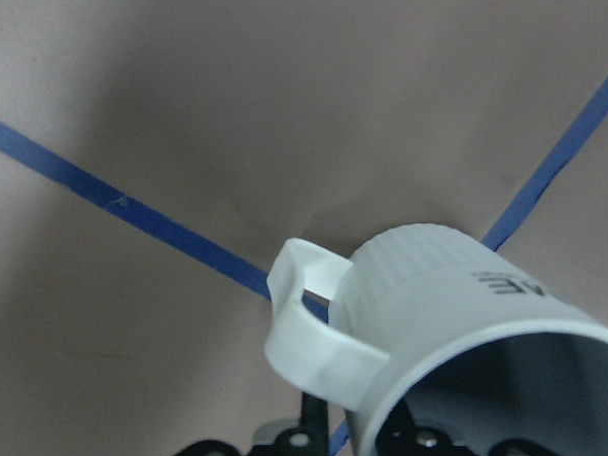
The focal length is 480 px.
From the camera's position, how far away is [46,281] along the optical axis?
0.650 ft

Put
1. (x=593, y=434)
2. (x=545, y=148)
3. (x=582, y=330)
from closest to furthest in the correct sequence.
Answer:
(x=582, y=330)
(x=593, y=434)
(x=545, y=148)

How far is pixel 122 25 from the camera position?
174 millimetres

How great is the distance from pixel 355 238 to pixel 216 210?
2.33 inches

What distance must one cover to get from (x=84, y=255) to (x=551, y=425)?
0.19 metres

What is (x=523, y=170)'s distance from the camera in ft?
0.66

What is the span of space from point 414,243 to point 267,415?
0.11 meters

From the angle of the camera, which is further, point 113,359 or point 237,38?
point 113,359

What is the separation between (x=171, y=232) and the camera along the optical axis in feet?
0.64

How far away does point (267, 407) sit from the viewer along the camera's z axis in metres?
0.22

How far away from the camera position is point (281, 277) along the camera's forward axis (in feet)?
0.53

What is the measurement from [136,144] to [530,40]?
0.16 meters

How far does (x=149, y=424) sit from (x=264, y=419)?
0.05 meters

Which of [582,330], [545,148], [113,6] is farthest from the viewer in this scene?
[545,148]

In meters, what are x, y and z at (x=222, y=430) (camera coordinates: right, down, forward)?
(-0.038, 0.095, 0.224)

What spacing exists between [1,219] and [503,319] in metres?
0.19

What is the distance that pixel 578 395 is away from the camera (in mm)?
155

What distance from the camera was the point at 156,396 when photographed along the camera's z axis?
8.54 inches

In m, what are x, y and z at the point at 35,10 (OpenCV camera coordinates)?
(-0.095, -0.077, 0.171)

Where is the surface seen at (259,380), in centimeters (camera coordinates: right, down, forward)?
(-2.0, 7.0, 21.8)

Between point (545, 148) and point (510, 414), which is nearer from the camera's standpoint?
point (510, 414)

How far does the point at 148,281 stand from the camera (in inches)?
7.93

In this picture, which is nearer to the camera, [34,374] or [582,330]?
[582,330]
